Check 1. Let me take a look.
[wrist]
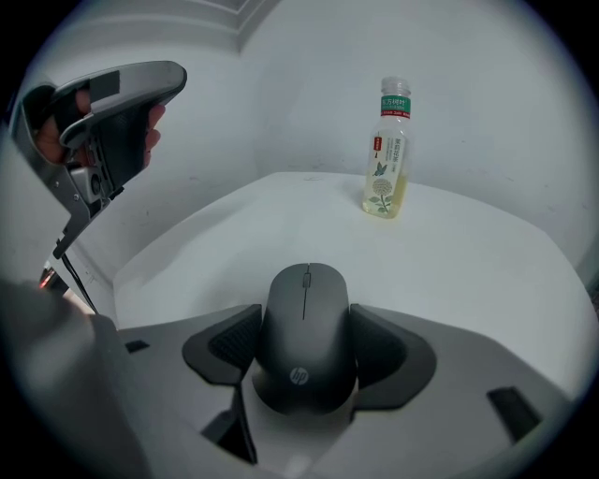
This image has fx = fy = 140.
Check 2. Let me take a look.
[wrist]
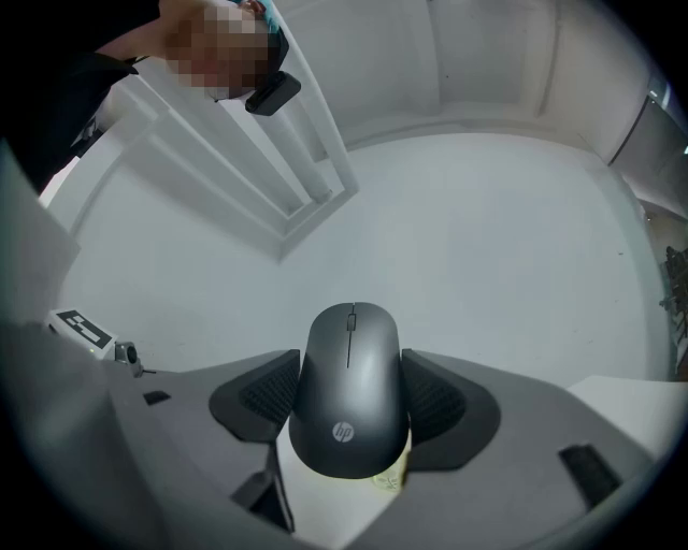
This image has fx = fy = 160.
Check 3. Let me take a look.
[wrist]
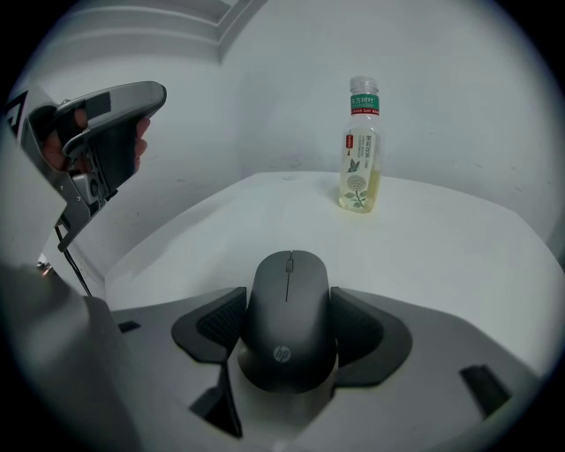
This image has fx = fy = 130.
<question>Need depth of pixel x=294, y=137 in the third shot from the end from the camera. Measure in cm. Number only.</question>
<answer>59.3</answer>
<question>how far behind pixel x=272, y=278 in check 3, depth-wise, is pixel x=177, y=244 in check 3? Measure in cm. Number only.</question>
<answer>10.3</answer>
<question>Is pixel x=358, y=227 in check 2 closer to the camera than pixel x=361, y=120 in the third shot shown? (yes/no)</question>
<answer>No.</answer>
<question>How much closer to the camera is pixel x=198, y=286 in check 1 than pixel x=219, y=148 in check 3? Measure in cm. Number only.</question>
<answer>49.6</answer>
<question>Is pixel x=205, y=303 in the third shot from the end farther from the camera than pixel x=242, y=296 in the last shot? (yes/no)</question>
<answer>Yes.</answer>
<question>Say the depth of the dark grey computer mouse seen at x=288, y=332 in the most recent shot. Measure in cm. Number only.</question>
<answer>6.3</answer>
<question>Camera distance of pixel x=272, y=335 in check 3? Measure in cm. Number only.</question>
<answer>6.2</answer>
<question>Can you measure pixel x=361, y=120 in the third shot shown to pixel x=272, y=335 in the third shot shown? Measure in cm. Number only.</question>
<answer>25.0</answer>
